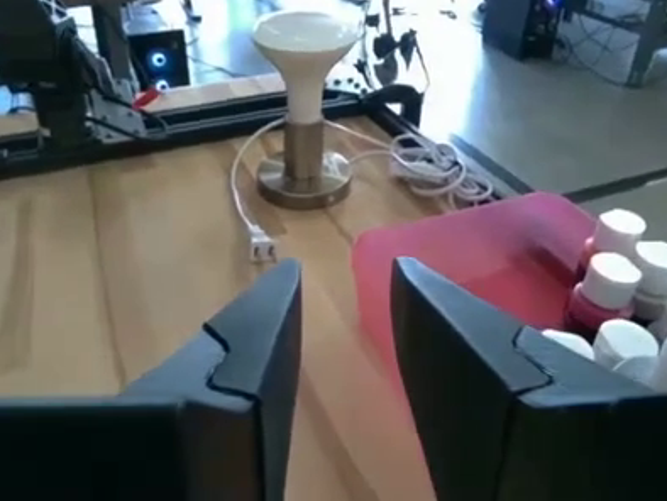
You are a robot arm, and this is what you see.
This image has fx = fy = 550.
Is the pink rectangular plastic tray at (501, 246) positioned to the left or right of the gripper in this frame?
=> right
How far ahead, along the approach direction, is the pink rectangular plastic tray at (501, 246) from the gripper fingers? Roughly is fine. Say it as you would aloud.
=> thirty-one centimetres
